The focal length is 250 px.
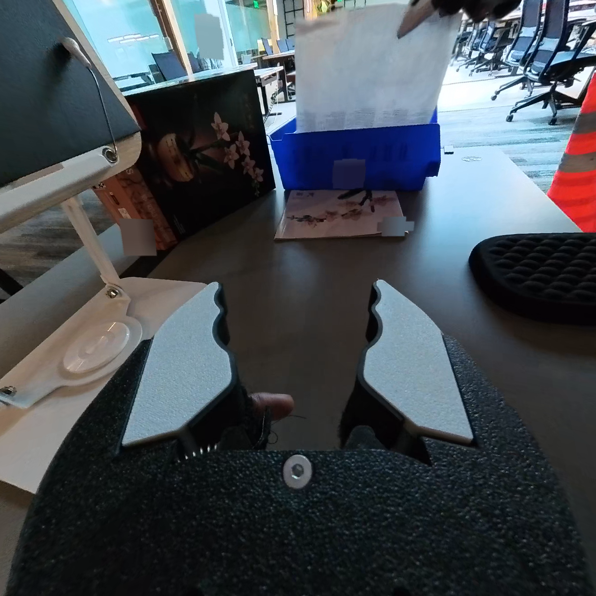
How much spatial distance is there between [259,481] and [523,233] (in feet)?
1.378

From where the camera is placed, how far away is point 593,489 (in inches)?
5.75

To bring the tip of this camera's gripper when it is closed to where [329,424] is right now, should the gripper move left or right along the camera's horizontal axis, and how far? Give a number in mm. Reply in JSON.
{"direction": "right", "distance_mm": 23}

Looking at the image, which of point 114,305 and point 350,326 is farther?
point 114,305

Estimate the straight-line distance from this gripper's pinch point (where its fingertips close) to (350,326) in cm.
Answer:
12.6

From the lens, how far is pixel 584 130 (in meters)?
0.830

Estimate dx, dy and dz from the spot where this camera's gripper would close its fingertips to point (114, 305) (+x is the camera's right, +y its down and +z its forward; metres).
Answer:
(-0.229, 0.018, 0.167)

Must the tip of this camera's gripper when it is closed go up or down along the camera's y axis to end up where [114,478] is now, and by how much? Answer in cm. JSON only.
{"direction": "down", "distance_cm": 4.7}

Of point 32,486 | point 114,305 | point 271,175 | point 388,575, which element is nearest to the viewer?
point 388,575

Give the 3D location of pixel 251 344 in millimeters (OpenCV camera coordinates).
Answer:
(-47, 47, 252)

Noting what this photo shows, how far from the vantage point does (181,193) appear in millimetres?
391

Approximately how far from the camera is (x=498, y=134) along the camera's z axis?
8.172ft

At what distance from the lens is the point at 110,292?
29.9 centimetres

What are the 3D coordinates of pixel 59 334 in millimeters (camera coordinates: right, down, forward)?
(-277, 42, 290)

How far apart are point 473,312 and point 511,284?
1.69 inches

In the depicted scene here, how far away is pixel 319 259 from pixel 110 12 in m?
6.030

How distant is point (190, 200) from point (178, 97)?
5.20 inches

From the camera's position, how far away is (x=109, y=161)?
206 millimetres

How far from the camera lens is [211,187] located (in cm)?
42.2

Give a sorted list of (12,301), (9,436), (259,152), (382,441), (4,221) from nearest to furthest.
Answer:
1. (382,441)
2. (4,221)
3. (9,436)
4. (12,301)
5. (259,152)

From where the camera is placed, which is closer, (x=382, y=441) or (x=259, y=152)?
(x=382, y=441)

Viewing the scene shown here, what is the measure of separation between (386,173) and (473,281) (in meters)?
0.254

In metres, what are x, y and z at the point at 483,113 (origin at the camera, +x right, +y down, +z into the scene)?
(2.274, -2.267, 3.066)

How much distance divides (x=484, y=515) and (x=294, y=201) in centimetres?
48.4

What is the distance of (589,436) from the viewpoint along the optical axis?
0.164 meters

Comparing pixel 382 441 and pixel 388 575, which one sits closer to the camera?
pixel 388 575

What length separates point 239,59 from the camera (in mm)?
4940
